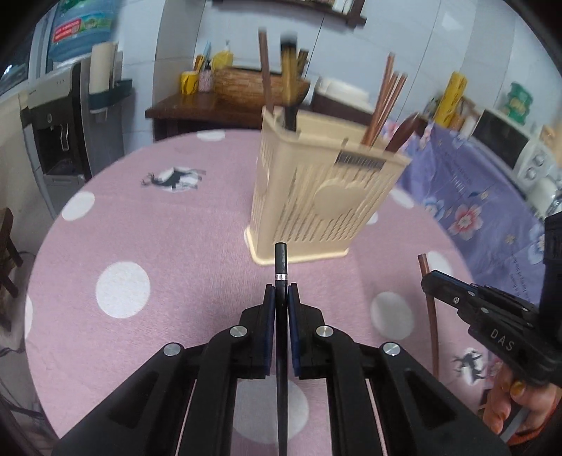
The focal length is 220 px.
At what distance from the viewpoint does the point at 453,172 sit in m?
0.709

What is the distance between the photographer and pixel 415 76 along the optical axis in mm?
788

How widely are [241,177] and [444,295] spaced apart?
1.105ft

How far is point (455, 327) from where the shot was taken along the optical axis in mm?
236

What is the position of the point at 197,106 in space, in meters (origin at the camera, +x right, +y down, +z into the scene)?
(-0.301, -0.462, 0.625)

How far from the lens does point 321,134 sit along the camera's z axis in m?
0.209

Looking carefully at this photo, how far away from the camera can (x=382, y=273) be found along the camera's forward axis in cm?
28.1

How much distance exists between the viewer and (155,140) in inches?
28.22

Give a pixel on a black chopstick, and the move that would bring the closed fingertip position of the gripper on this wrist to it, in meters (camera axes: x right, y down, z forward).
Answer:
[281, 266], offset (0.000, -0.016, 0.000)

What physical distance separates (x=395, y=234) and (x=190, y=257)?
1.103 feet

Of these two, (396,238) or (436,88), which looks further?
(436,88)

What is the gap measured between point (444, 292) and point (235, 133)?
0.526 m

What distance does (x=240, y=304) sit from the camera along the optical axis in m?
0.208

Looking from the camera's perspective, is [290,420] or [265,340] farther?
[290,420]

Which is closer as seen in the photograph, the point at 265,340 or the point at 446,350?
the point at 265,340

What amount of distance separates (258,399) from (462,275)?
0.439 m

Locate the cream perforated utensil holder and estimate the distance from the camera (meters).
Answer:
[316,196], 0.185 meters

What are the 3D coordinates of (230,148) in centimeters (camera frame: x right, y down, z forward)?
(-10.9, -18.5, 42.6)

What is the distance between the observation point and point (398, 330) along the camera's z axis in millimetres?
221
